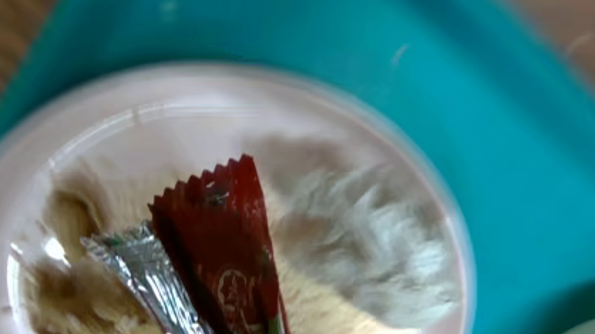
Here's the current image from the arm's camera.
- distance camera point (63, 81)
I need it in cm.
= 14.1
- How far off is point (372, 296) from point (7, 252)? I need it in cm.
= 12.7
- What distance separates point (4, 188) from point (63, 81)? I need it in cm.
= 4.0
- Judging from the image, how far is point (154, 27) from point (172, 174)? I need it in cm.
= 4.7
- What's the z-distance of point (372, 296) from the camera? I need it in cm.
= 14.2
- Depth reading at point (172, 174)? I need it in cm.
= 15.6
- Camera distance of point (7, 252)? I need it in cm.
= 15.6
